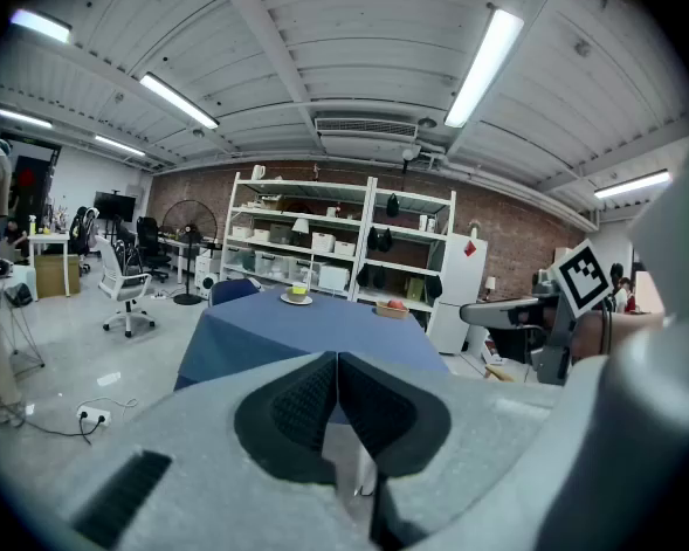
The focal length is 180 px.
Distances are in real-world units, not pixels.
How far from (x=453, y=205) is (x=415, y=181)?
94.6 centimetres

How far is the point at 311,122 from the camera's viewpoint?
1.815 metres

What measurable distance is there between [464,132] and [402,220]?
1432mm

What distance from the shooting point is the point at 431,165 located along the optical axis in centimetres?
212.0

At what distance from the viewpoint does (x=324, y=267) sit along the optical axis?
1995 mm

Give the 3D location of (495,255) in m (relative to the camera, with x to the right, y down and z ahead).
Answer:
(2.460, -0.295, 2.388)

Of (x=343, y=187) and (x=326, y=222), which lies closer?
(x=343, y=187)

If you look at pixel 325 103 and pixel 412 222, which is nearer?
pixel 325 103

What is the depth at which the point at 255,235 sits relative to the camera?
218.4 centimetres

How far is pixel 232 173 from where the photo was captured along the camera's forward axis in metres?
2.880

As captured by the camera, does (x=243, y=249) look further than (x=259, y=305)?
Yes

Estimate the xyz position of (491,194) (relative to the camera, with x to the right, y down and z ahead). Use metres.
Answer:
(2.469, -1.305, 2.296)

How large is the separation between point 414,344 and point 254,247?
2928mm

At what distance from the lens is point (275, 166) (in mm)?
2737

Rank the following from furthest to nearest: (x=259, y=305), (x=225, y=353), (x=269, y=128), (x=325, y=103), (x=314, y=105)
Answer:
(x=269, y=128) > (x=314, y=105) > (x=325, y=103) > (x=259, y=305) > (x=225, y=353)

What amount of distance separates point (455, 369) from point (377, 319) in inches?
68.30

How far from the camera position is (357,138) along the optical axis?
196.8 cm

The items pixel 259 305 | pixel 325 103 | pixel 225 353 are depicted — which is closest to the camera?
pixel 225 353

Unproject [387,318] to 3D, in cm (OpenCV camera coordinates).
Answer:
(21.1, 21.1, 84.0)

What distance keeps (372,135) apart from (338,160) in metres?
0.750

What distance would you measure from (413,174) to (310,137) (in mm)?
1817

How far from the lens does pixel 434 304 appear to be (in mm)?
1950

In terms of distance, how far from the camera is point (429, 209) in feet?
7.458
